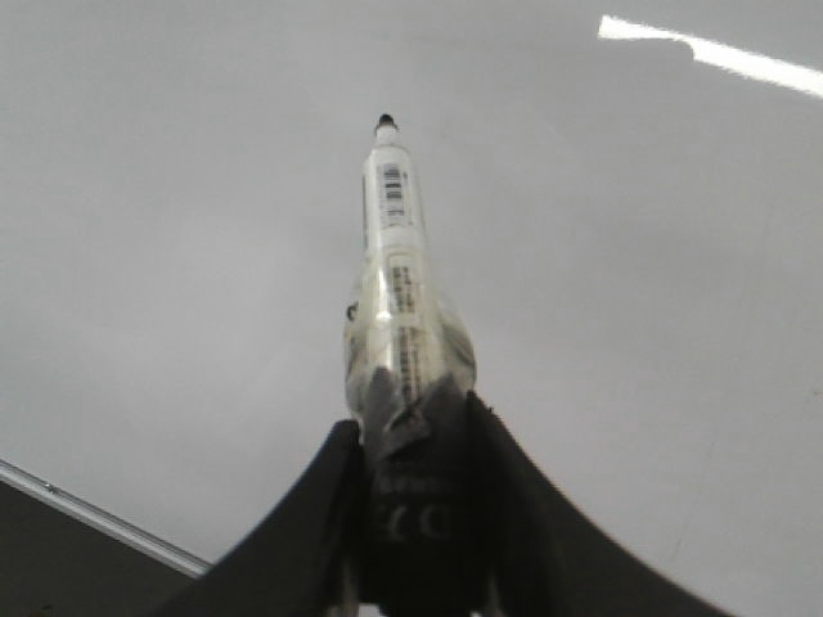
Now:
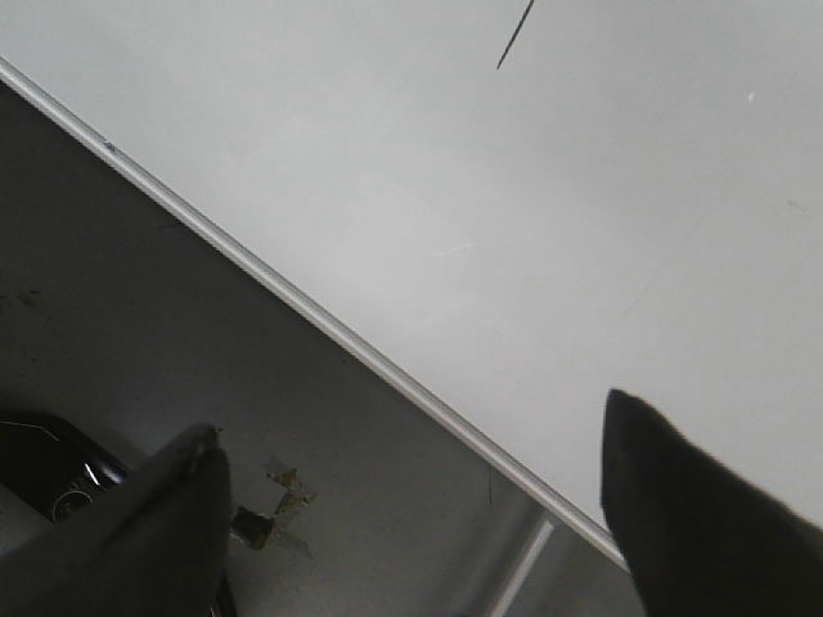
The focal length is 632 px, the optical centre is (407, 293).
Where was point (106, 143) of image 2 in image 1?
[47, 486]
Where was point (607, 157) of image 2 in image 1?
[574, 389]
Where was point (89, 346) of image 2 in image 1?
out of view
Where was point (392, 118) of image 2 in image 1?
[333, 397]
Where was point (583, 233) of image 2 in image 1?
[579, 474]
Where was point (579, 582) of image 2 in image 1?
out of view
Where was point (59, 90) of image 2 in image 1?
out of view
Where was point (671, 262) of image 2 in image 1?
[693, 487]
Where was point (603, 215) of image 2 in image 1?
[594, 450]
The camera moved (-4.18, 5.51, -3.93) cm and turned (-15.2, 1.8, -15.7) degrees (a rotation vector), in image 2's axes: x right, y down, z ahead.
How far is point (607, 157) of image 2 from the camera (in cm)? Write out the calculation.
Same point in image 1: (574, 389)
Lens distortion: small
Without the rotation = (574, 389) rotated by (15.2, -1.8, 15.7) degrees = (542, 260)
Shift in y = 260 − 157 = 103 px
Pixels from centre = 260 − 293 = -33 px
Depth = (focal length × move down − pixels from centre × move ahead) / shift = (632 × 5.51 − (-33) × (-3.93)) / 103 = (3482.32 − 129.69) / 103 = 3352.63 / 103 = 32.5 cm
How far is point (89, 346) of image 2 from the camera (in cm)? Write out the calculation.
Same point in image 1: out of view, so can't triangulate
Depth by eye ≈ 107.8 cm
